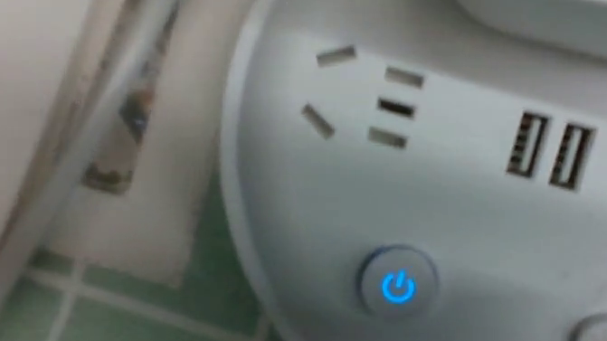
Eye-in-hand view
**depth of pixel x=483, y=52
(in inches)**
6.3 inches.

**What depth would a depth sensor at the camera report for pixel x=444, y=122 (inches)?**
6.4 inches.

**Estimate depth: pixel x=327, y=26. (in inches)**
6.5 inches.

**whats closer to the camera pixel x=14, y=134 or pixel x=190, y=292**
Pixel x=14, y=134.

